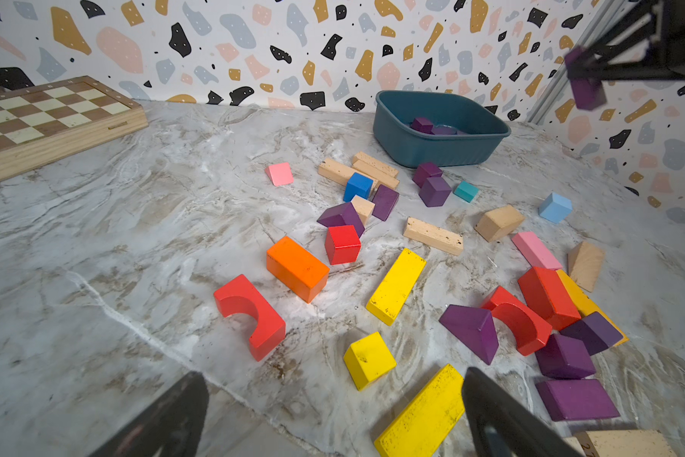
In the wrist camera frame, the gripper points at the yellow bar at [419, 429] by going down.
Right now, the small plain wooden cube at [502, 219] is 345 millimetres from the gripper tips.
Checking the yellow cube at [368, 357] against the purple brick at [469, 322], the one nearer my gripper is the yellow cube.
The arm's lateral step to align the jaws with the yellow bar at [419, 429] is 60 millimetres to the right.
